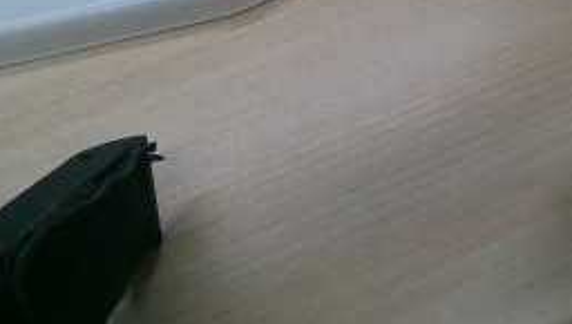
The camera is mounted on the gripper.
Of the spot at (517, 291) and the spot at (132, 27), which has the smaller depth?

the spot at (517, 291)

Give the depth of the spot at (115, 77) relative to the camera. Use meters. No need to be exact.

0.12 m

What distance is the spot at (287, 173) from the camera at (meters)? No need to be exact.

0.11 m

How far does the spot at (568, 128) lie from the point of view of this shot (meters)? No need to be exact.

0.10 m

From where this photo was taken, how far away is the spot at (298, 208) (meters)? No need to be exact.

0.10 m

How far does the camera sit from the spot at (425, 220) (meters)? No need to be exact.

0.10 m

